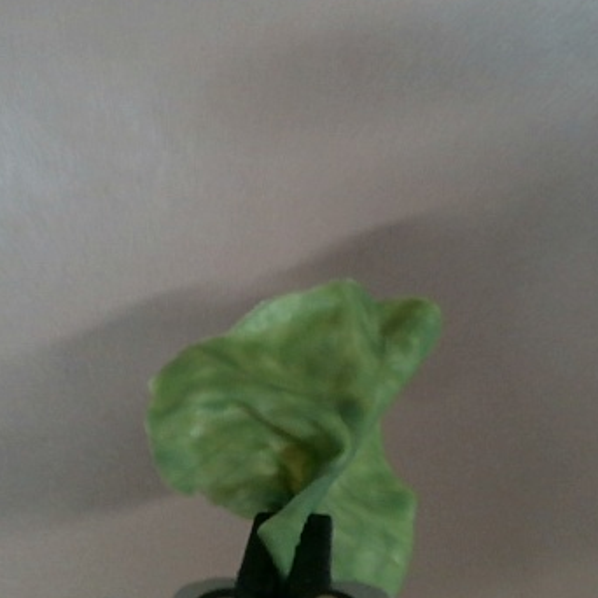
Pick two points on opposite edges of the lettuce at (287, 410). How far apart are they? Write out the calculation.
Real size ≈ 6.4 cm
Edges: (270, 549), (303, 291)
Apparent size = √((303 − 270)² + (549 − 291)²) = 260 px
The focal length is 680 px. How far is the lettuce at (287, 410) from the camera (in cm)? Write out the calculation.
Distance from the camera = focal length × real size / apparent size = 680 × 6.4 / 260 = 16.7 cm
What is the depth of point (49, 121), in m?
0.26
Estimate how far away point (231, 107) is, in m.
0.27
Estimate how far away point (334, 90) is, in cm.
27.0
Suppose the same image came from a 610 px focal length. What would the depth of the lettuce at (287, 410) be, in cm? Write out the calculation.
Distance from the camera = focal length × real size / apparent size = 610 × 6.4 / 260 = 15.0 cm
